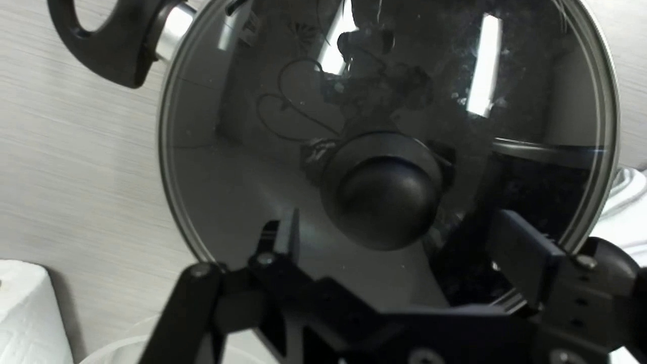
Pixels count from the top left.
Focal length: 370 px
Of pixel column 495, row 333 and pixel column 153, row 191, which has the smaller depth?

pixel column 495, row 333

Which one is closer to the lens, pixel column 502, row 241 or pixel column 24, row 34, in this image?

pixel column 502, row 241

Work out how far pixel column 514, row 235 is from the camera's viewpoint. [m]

0.144 m

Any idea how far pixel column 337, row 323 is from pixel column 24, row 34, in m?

0.353 m

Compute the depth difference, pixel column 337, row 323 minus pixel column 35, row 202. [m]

-0.265 m

